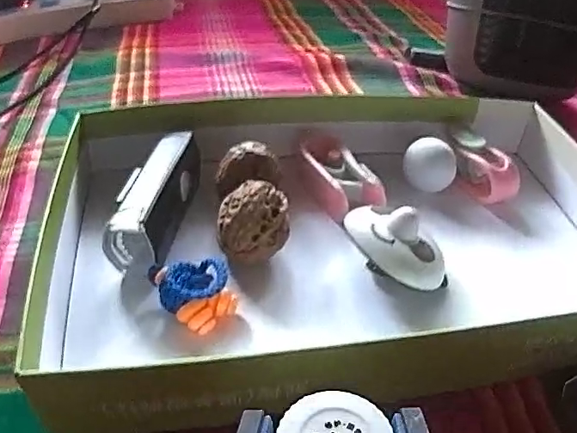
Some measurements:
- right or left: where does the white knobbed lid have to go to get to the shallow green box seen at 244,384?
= left
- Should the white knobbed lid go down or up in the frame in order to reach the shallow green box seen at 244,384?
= down
